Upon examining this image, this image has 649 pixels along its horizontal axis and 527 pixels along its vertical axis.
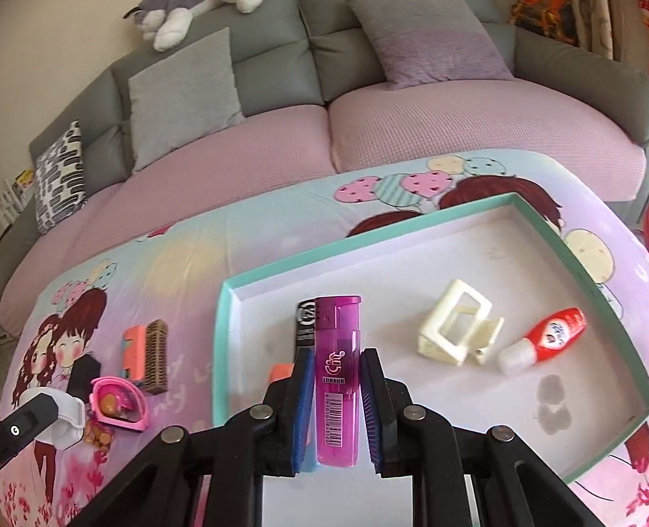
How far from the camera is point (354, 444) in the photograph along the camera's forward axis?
11.1 centimetres

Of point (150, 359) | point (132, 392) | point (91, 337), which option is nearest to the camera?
point (132, 392)

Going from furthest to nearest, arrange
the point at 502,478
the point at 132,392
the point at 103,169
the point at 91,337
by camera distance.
the point at 103,169 > the point at 91,337 > the point at 132,392 > the point at 502,478

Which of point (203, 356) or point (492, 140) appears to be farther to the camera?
point (492, 140)

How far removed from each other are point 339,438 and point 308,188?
331mm

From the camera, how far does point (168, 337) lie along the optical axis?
271 mm

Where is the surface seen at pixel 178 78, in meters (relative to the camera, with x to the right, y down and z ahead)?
(-0.452, -0.579, 0.695)

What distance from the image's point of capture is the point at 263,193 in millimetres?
455

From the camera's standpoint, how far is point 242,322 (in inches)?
10.03

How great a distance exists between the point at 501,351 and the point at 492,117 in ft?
1.565

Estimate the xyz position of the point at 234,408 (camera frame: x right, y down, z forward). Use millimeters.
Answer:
(-68, 107, 192)

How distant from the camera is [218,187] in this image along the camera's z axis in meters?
0.493

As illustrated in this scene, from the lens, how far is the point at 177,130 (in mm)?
727

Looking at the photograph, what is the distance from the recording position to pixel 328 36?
0.754 meters

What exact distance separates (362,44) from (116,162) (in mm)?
995

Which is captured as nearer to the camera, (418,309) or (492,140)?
(418,309)

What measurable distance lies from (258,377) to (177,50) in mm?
1078

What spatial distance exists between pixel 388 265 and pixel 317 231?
9.7 cm

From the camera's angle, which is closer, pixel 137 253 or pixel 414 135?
pixel 137 253

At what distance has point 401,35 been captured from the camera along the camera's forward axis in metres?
0.606

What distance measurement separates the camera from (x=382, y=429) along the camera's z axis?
70mm

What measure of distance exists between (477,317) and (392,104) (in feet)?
1.790

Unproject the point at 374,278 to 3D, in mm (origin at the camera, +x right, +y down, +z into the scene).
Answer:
(42, 13, 247)
